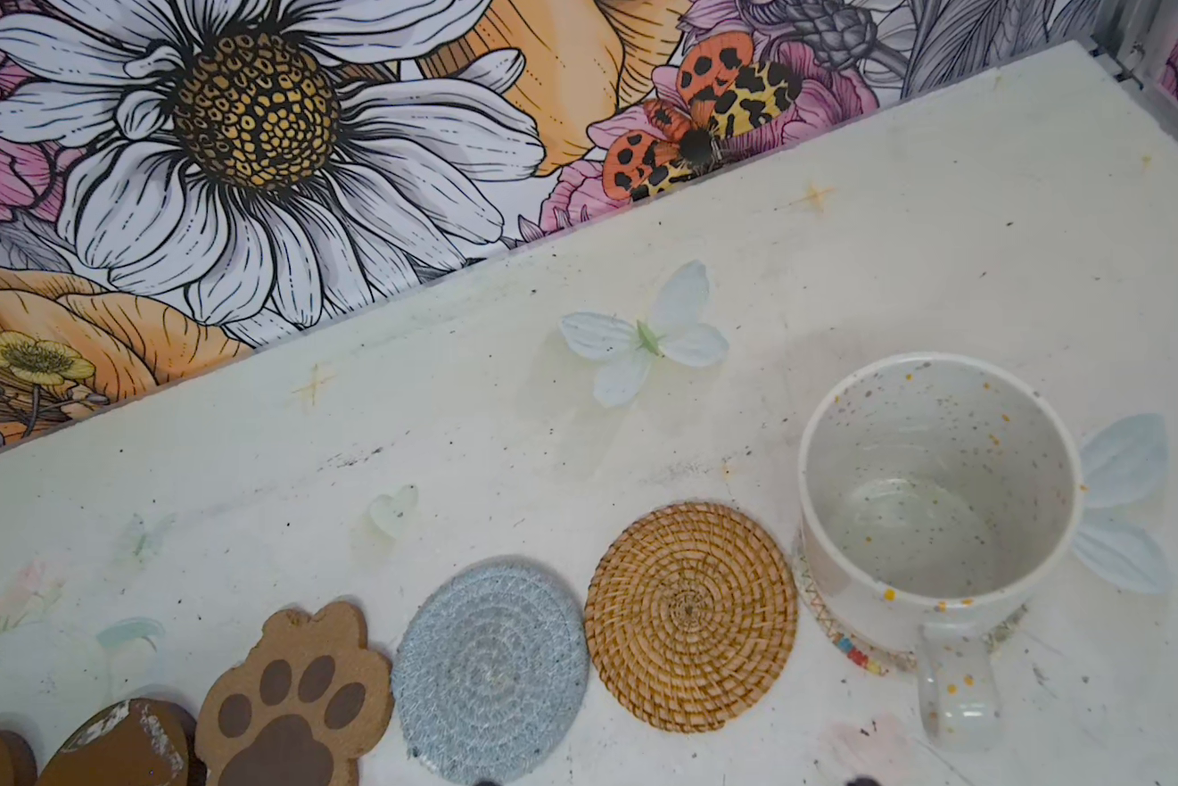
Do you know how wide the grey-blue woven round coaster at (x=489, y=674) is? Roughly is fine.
11 cm
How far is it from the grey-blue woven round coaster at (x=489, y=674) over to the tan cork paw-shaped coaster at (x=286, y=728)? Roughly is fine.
12 cm
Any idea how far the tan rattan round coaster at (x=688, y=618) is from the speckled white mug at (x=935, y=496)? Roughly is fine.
13 cm
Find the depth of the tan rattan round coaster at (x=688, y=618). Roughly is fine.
30 cm
